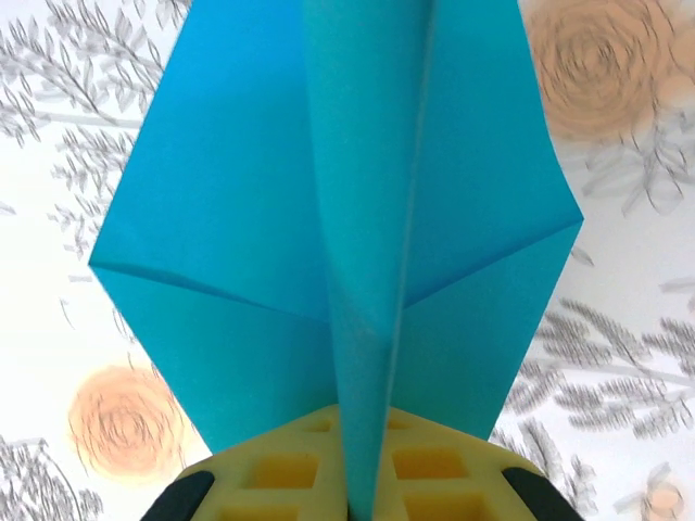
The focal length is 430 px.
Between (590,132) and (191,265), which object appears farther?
(590,132)

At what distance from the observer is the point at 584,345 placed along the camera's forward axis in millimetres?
121

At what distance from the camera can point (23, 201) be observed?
127 mm

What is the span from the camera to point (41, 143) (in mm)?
126

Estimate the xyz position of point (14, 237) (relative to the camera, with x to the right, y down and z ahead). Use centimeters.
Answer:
(-10.3, -0.7, 12.8)

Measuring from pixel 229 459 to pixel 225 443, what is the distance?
32mm

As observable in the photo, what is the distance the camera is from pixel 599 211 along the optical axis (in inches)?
4.64

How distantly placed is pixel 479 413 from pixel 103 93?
0.135 m

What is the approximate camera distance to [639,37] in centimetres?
11.3

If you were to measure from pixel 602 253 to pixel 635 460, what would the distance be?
0.062m

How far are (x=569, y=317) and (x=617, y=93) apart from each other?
0.207 ft

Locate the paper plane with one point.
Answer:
[348,217]

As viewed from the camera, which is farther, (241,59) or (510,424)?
(510,424)

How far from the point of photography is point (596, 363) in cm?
12.1

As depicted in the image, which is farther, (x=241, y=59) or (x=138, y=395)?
(x=138, y=395)

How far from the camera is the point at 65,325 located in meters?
0.130

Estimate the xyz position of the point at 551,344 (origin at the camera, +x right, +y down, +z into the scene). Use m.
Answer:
(0.058, 0.024, 0.122)

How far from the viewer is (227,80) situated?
0.285 ft
